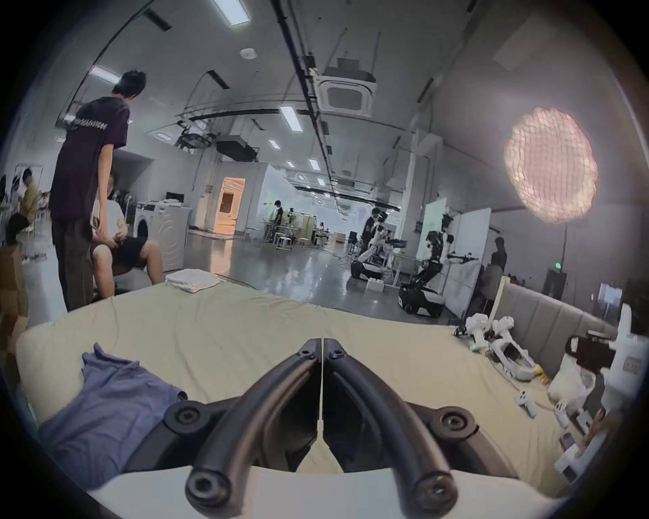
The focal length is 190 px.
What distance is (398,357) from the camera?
0.62 m

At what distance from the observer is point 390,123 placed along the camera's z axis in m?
4.93

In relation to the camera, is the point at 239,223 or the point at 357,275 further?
the point at 239,223

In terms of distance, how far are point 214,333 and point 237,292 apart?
0.41 meters

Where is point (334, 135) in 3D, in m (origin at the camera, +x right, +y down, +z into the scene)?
(0.370, -4.843, 6.417)

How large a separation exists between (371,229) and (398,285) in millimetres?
1398

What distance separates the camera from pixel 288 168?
7.33 meters

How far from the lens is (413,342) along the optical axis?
75.7 centimetres

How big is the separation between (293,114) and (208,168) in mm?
4319

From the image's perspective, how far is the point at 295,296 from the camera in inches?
99.64

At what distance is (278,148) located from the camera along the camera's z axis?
6.58 m

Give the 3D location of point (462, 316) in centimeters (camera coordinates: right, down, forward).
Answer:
(206.8, 84.9, 231.2)

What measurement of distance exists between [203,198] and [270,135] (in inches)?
137.74

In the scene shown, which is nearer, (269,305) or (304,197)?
(269,305)

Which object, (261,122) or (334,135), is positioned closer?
(261,122)

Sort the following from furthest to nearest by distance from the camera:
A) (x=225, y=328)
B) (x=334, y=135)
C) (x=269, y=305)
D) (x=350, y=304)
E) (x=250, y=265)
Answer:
(x=334, y=135) → (x=250, y=265) → (x=350, y=304) → (x=269, y=305) → (x=225, y=328)

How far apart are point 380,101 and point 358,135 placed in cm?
213.8

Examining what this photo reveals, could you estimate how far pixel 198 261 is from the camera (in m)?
2.97

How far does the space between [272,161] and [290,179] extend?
112.4 cm

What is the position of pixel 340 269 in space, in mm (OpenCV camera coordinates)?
(401, 242, 4788)

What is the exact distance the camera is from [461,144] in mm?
4541

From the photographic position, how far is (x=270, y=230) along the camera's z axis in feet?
21.69

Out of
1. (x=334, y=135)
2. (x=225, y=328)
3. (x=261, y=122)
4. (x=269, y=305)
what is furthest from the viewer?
(x=334, y=135)
